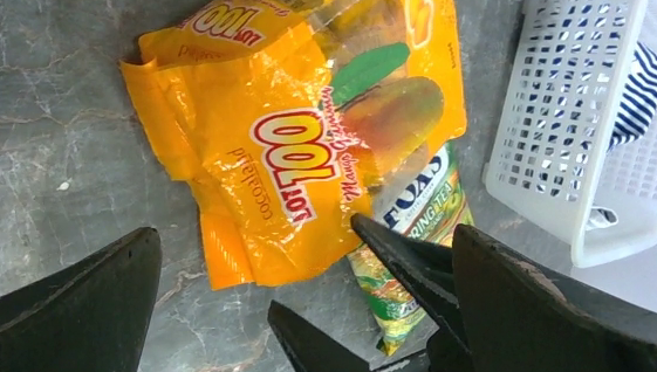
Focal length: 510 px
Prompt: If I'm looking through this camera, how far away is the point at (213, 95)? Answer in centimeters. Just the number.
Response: 18.8

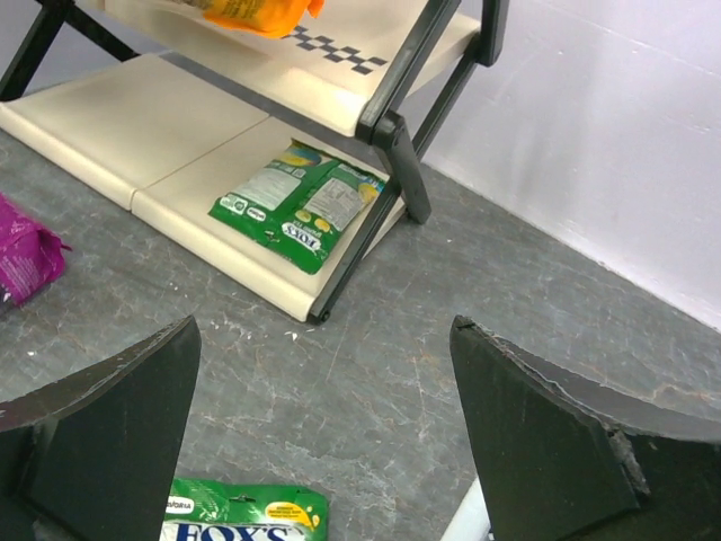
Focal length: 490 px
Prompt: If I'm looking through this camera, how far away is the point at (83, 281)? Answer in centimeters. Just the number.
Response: 44.0

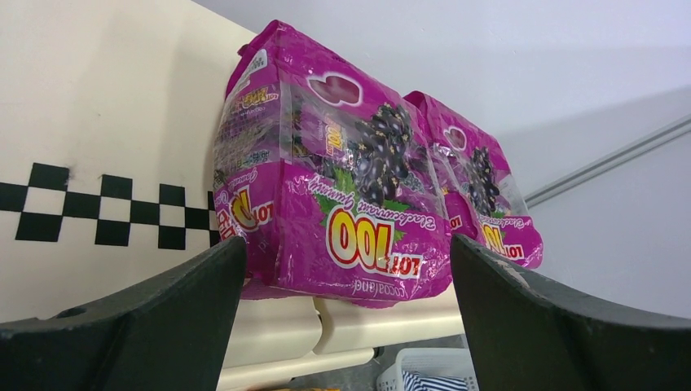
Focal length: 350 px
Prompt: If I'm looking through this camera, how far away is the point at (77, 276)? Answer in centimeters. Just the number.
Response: 13.9

